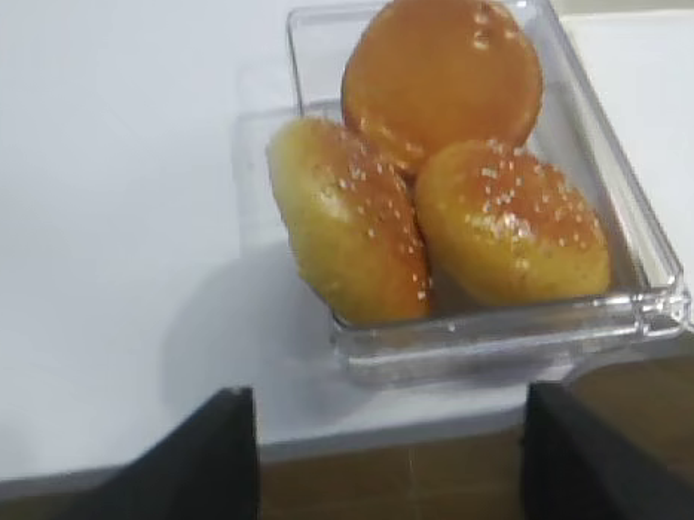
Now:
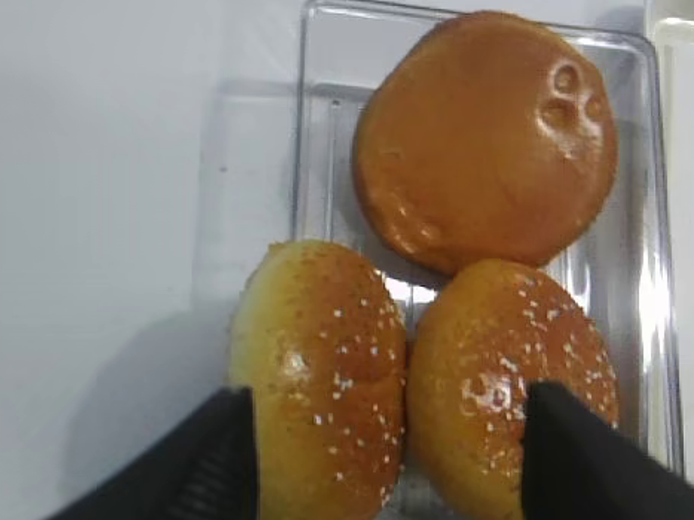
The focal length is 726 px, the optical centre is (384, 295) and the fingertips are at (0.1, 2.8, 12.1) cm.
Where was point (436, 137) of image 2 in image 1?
[400, 71]
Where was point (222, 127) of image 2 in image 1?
[244, 141]
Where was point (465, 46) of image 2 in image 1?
[406, 3]
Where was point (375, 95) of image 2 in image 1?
[349, 60]
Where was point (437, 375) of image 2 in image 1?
[436, 191]
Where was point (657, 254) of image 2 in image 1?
[604, 141]
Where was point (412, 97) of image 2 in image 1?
[376, 51]
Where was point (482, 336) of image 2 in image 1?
[464, 161]
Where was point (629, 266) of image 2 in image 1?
[584, 157]
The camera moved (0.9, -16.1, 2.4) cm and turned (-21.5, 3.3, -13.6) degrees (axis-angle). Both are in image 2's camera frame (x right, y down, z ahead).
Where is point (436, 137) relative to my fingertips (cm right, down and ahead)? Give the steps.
In image 1: (400, 71)
Lens distortion: small
Corrected for the turn = (400, 71) rotated by (21.5, -3.3, 13.6) degrees = (458, -274)
Shift in y = -274 - 137 = -411 px
Pixels from centre = -274 - 295 = -569 px
Depth = (focal length × move down - pixels from centre × move ahead) / shift = (726 × (-16.1) - (-569) × 2.4) / (-411) = (-11688.6 - (-1365.6)) / (-411) = -10323 / (-411) = 25.1 cm
Right of the camera = (x - centre x) × depth / focal length = (436 - 384) × 25.1 / 726 = 1.8 cm
Down from the camera = (y - centre y) × depth / focal length = (137 - 295) × 25.1 / 726 = -5.5 cm
Offset = (right, down, depth) - fingertips = (1.8, -5.5, 25.1) - (0.1, 2.8, 12.1) = (1.7, -8.3, 13.0) cm
Would closing now pinch that exact spot? no
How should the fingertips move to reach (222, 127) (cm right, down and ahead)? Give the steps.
In image 1: (244, 141)
Lens distortion: small
Corrected for the turn = (244, 141) rotated by (21.5, -3.3, 13.6) degrees = (255, -230)
Shift in y = -230 - 127 = -357 px
Pixels from centre = -230 - 295 = -525 px
Depth = (focal length × move down - pixels from centre × move ahead) / shift = (726 × (-16.1) - (-525) × 2.4) / (-357) = (-11688.6 - (-1260)) / (-357) = -10428.6 / (-357) = 29.2 cm
Right of the camera = (x - centre x) × depth / focal length = (222 - 384) × 29.2 / 726 = -6.5 cm
Down from the camera = (y - centre y) × depth / focal length = (127 - 295) × 29.2 / 726 = -6.8 cm
Offset = (right, down, depth) - fingertips = (-6.5, -6.8, 29.2) - (0.1, 2.8, 12.1) = (-6.6, -9.6, 17.1) cm
Would closing now pinch that exact spot? no
